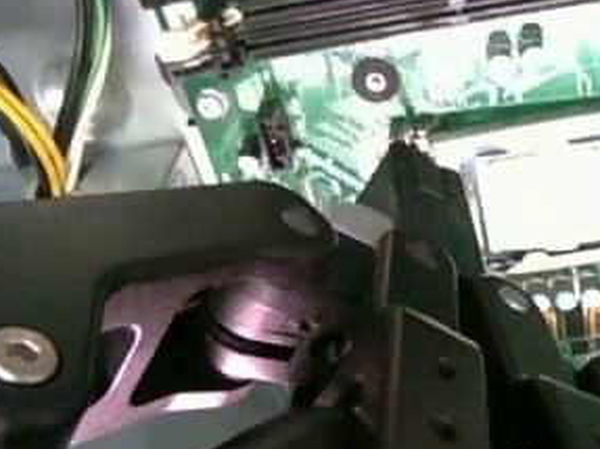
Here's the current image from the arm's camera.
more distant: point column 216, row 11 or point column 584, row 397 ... point column 216, row 11
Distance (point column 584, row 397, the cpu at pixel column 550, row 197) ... 4.7 in
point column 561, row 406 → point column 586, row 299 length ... 5.5 in
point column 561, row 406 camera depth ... 3.8 in
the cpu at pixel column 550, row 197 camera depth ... 8.4 in
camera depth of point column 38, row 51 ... 9.1 in
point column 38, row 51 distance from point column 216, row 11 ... 2.4 in
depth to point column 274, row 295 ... 4.4 in
